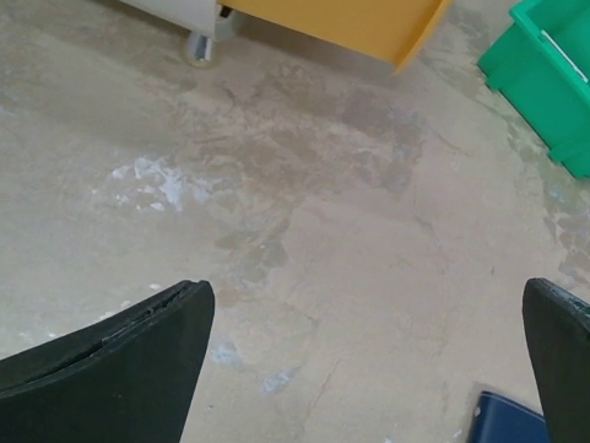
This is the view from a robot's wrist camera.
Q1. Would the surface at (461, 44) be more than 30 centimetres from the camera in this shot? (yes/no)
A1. yes

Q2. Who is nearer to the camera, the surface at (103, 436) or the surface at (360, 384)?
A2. the surface at (103, 436)

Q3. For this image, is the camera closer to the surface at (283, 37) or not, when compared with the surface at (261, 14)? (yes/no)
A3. no

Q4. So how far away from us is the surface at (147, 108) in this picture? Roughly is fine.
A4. 39 centimetres

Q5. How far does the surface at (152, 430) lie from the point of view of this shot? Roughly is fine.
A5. 12 centimetres

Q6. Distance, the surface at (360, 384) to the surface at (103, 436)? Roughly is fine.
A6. 28 centimetres

